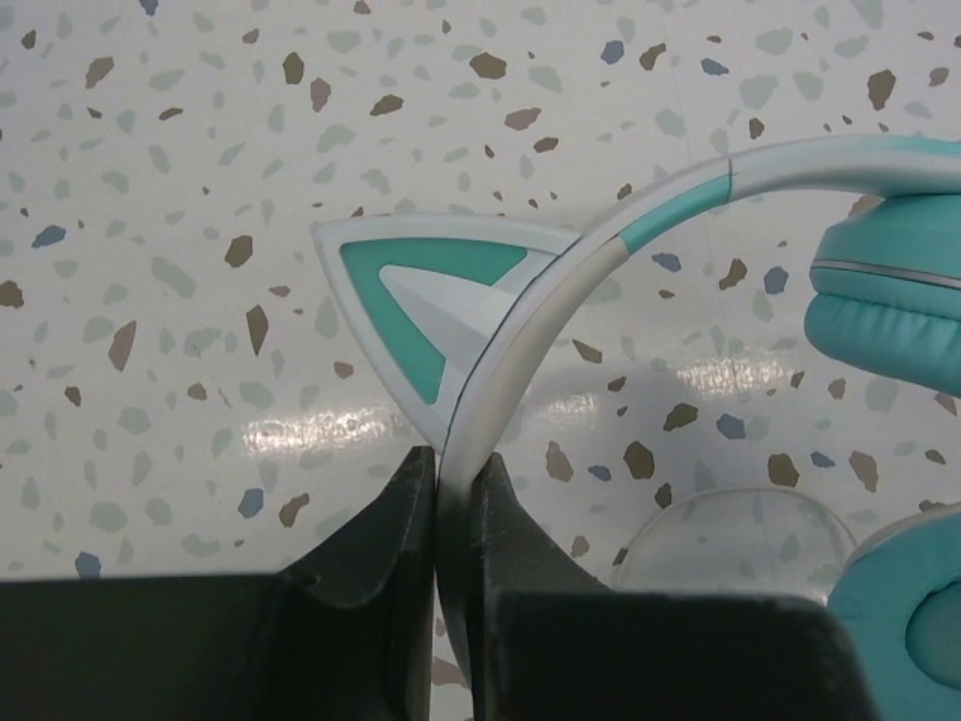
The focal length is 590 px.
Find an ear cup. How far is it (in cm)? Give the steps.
Location: (886, 274)
Edges: (882, 203), (882, 374)
Size in the image = 374 - 203 = 171 px
Physical size ≈ 3.6 cm
Depth = focal length × physical size / size in the image = 590 × 3.6 / 171 = 12.4 cm
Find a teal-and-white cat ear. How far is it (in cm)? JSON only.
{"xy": [425, 286], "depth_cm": 11.7}
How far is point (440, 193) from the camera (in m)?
0.320
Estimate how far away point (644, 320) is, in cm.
30.5
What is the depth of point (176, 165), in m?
0.328
